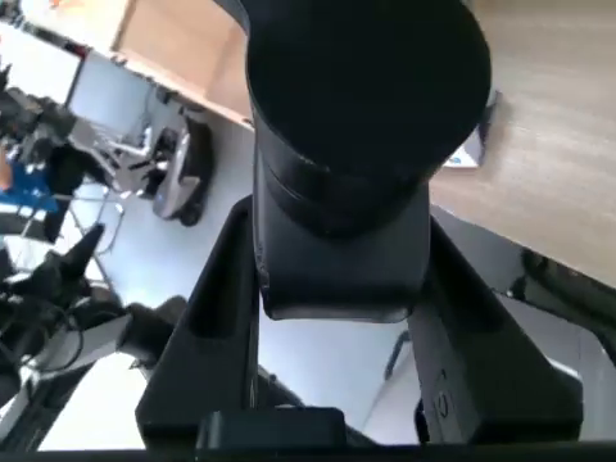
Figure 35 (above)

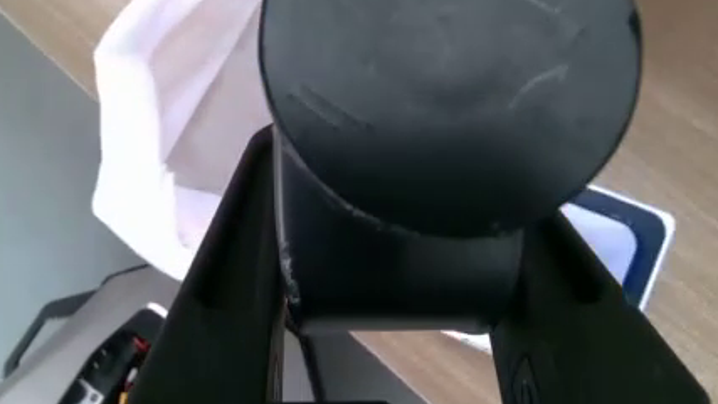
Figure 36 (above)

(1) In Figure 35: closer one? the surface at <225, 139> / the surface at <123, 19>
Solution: The nearer one is the surface at <123, 19>.
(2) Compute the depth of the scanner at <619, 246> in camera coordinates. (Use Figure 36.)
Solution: About 35 centimetres from the camera.
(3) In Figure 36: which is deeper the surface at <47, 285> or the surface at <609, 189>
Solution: Probably the surface at <47, 285>.
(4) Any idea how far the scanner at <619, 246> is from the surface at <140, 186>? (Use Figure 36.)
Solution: I get 29 centimetres.
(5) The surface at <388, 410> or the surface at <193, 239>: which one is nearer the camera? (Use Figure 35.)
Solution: The surface at <388, 410> is closer.
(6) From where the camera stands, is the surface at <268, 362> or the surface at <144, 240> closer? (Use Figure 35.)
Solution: It's the surface at <268, 362>.
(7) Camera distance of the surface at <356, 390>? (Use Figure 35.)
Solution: It's 139 centimetres away.
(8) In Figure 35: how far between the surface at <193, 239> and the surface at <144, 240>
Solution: Somewhere around 55 centimetres.
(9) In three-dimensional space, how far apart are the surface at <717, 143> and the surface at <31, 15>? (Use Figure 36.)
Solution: Roughly 50 centimetres.
